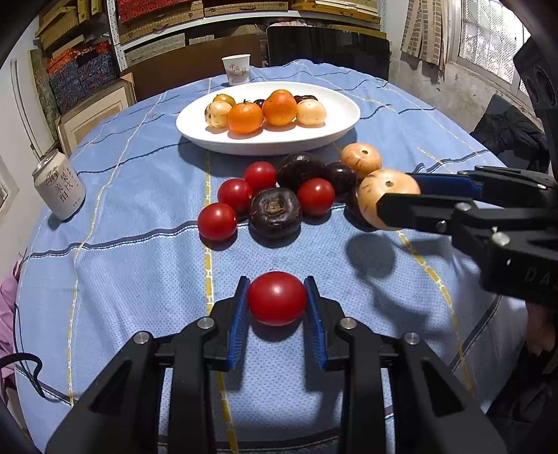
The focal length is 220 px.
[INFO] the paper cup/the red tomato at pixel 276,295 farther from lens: the paper cup
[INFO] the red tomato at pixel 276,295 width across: 30 millimetres
